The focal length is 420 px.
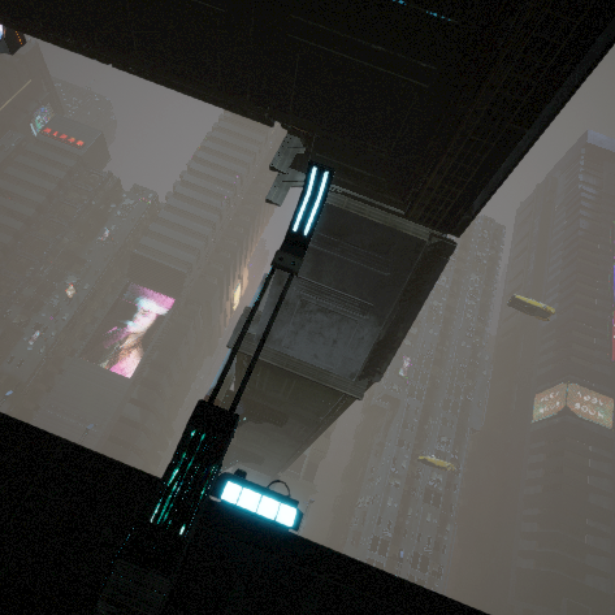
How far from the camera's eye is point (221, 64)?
10505 mm

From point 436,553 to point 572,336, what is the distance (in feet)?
159

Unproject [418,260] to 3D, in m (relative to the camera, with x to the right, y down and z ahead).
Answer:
(3.42, -1.41, 13.48)

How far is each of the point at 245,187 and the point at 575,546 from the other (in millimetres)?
80227

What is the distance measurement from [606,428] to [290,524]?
282 ft

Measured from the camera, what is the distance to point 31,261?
2571 inches

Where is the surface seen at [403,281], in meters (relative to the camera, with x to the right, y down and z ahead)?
(3.11, -0.80, 13.99)

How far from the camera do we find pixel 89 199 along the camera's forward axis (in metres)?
71.0

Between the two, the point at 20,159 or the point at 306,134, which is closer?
the point at 306,134

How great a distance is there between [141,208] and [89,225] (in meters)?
9.43

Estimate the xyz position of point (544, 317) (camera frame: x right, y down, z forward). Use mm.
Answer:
(25309, 1322, 46521)

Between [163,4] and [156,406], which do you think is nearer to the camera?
[163,4]

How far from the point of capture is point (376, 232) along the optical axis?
44.3 feet

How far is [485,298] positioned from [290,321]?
246 feet

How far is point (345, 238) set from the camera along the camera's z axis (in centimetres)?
1374

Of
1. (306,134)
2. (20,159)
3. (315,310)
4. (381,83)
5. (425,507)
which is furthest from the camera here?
(20,159)

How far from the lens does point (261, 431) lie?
26.6 m

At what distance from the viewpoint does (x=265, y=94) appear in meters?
10.8

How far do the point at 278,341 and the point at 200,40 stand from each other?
945cm

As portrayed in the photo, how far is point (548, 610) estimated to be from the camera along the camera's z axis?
5650cm

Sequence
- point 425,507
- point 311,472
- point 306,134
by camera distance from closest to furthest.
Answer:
point 306,134 → point 425,507 → point 311,472

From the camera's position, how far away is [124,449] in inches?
2187
